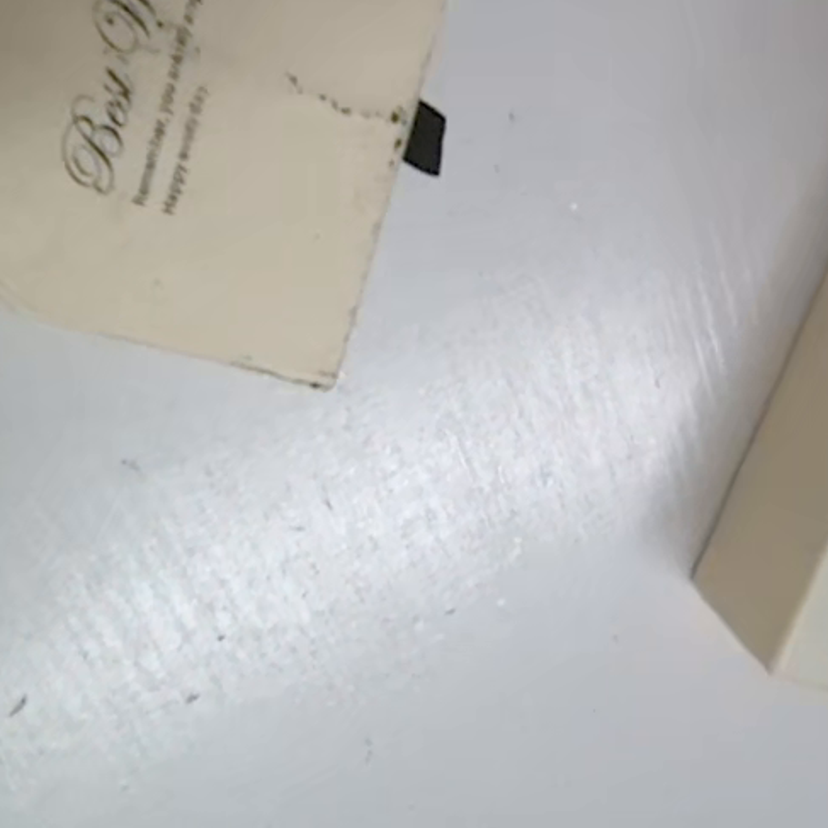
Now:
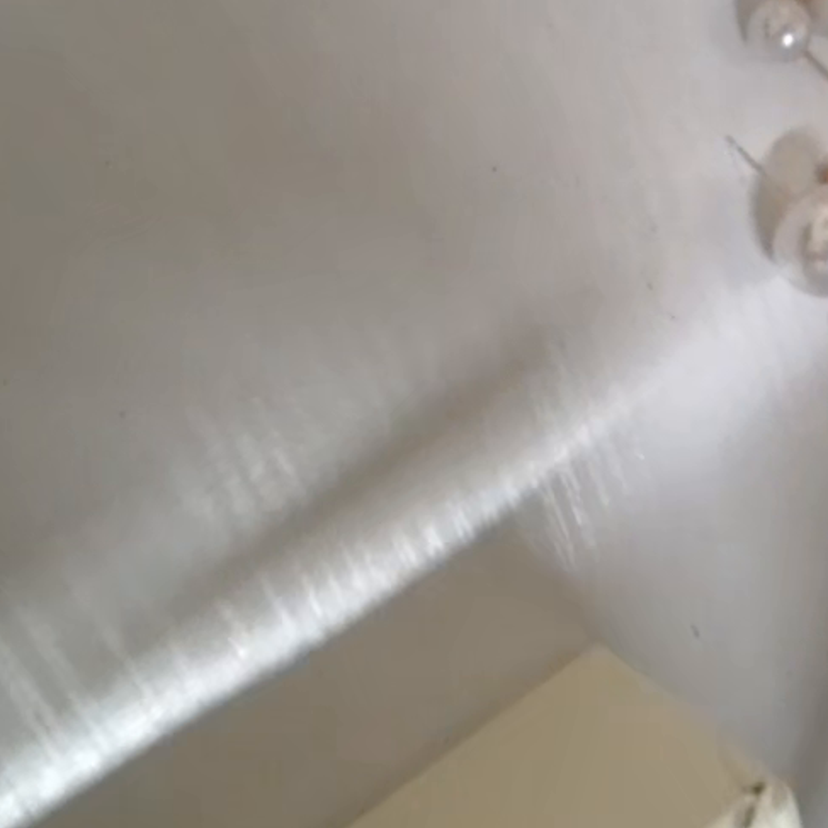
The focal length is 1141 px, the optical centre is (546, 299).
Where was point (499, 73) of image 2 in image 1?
out of view
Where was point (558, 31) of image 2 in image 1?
out of view
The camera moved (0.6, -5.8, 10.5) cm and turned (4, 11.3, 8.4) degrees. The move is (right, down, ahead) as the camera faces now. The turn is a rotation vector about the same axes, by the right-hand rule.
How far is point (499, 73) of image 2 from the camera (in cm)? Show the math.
In image 1: out of view, so can't triangulate
Depth ~ 11.6 cm
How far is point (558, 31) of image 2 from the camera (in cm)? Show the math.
In image 1: out of view, so can't triangulate
Depth ~ 11.9 cm
